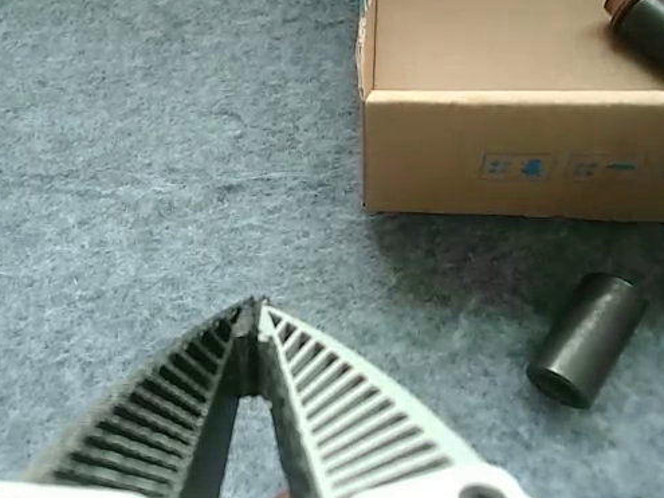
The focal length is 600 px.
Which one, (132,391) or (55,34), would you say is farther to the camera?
(55,34)

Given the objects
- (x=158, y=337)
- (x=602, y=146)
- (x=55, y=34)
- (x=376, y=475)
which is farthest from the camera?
(x=55, y=34)

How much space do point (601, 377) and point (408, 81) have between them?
121 millimetres

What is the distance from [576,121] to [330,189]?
8.5 cm

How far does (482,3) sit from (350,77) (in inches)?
2.42

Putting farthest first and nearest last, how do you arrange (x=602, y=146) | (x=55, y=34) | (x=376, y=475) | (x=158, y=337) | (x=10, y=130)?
1. (x=55, y=34)
2. (x=10, y=130)
3. (x=158, y=337)
4. (x=602, y=146)
5. (x=376, y=475)

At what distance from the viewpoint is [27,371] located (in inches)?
7.38

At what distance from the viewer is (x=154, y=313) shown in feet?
0.634

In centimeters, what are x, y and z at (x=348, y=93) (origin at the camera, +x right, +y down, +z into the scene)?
(0.6, -5.9, 23.0)

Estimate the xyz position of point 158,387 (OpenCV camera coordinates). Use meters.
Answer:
(-0.028, 0.023, 0.099)

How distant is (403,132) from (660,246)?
3.67 inches

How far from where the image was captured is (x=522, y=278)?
190 mm

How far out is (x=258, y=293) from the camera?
0.636 ft

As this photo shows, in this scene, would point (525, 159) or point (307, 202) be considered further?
point (307, 202)

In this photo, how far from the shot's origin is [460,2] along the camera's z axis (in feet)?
0.797

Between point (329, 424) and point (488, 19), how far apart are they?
0.196 meters

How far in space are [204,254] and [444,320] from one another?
0.265 feet

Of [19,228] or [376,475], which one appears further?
[19,228]

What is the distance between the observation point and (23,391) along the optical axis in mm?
185

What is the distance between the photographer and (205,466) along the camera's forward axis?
0.310 feet

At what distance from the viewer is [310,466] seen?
0.086m

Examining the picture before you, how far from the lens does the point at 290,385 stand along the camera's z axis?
10.1cm

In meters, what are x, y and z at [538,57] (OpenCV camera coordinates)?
(0.076, -0.071, 0.227)
